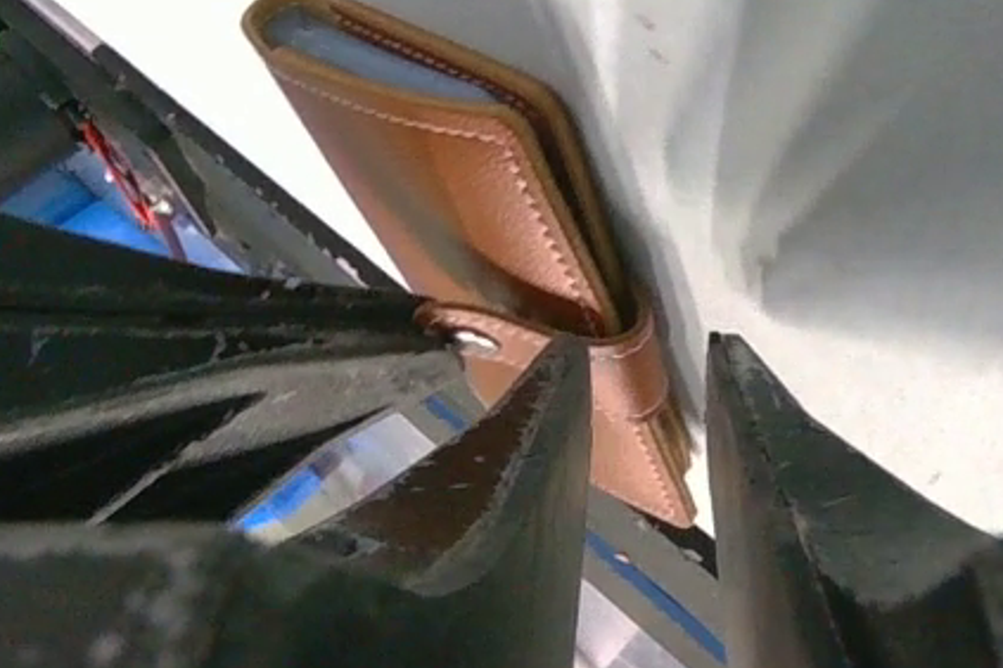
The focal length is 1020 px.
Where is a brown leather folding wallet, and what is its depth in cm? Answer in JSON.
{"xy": [444, 133], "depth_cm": 14.7}
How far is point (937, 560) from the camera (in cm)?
7.0
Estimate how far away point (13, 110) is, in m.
0.404
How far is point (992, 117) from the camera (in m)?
0.092
